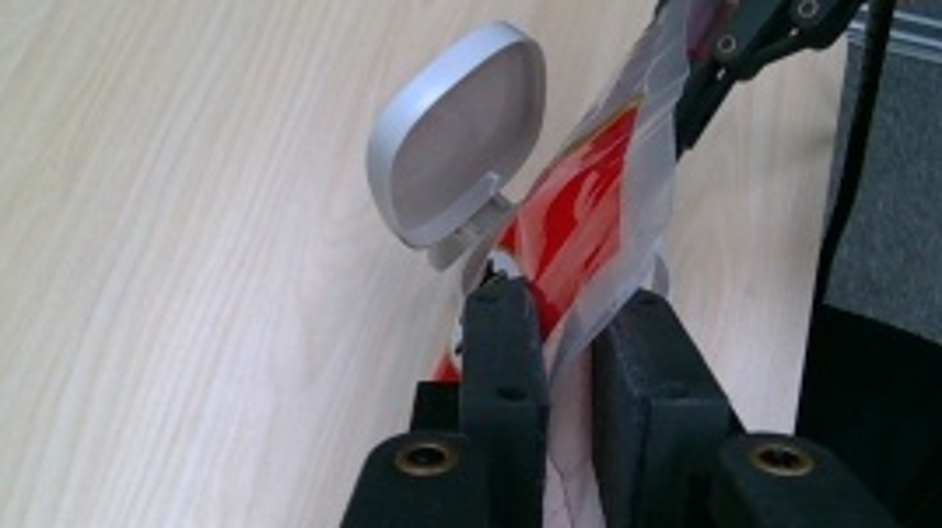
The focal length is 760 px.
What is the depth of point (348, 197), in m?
0.420
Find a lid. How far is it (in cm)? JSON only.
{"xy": [456, 127], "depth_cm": 25.0}
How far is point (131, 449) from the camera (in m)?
0.374
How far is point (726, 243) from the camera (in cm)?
40.8
